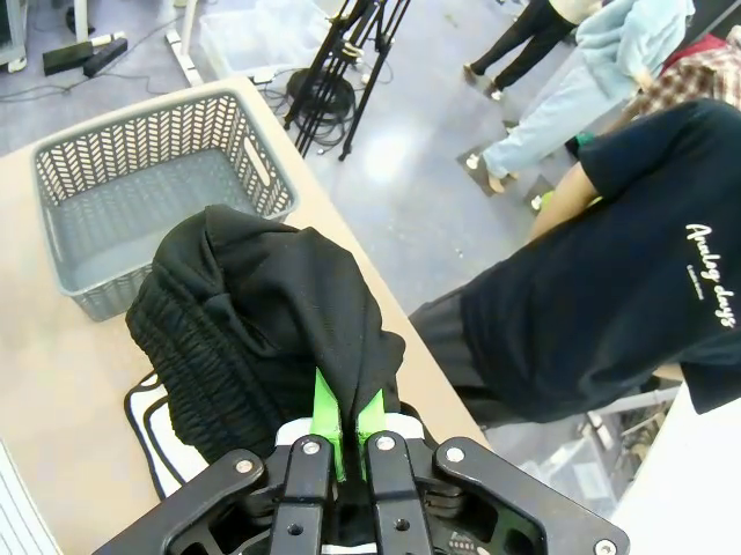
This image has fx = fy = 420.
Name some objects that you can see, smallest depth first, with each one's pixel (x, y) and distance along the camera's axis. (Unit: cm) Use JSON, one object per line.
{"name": "white cloth", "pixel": [173, 464], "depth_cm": 41.2}
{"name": "gray plastic basket", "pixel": [109, 195], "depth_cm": 52.7}
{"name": "black tripod", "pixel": [342, 47], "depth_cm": 119.3}
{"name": "black power adapter", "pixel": [97, 61], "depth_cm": 153.1}
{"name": "white cloth", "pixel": [578, 101], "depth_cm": 155.8}
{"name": "clear plastic bin", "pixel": [577, 471], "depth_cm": 172.4}
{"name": "clear plastic bin", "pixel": [265, 39], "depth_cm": 197.2}

